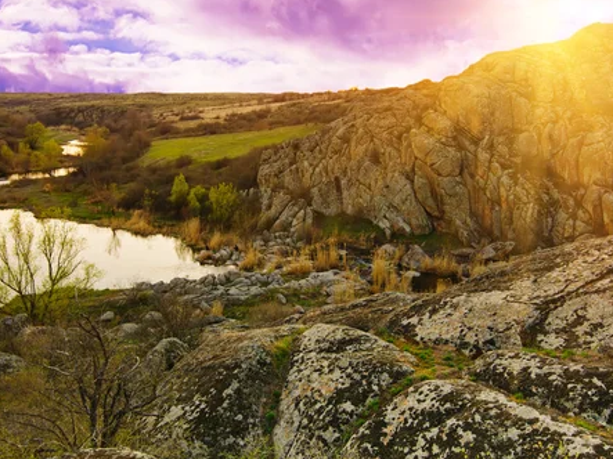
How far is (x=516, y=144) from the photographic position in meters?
37.7

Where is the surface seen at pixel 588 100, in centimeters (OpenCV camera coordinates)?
(2206, -1013, 3732)

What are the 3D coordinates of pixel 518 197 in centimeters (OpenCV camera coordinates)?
(1594, -246, 3609)

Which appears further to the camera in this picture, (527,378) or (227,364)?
(227,364)

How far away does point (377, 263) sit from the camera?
32.4 metres

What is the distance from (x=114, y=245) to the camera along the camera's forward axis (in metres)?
48.3

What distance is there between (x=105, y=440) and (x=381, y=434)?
526 centimetres

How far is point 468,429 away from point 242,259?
36502mm

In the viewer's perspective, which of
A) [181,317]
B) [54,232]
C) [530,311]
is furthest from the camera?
[54,232]

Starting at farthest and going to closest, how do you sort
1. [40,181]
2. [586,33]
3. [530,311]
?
[40,181] → [586,33] → [530,311]

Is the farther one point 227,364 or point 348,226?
point 348,226

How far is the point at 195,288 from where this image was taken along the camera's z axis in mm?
31770

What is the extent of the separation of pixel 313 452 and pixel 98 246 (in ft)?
147

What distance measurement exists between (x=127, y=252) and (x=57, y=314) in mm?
18996

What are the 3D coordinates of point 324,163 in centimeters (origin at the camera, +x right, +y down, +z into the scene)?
(182, -674, 4855)

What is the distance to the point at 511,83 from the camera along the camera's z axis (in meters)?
40.1

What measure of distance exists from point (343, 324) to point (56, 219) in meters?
50.0

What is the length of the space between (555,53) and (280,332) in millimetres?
41235

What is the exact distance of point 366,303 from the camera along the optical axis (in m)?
14.7

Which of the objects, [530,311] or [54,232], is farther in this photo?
[54,232]

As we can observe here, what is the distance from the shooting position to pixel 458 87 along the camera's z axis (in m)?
41.5

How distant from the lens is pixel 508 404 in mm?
7092

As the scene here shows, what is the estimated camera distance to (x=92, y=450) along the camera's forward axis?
633 centimetres
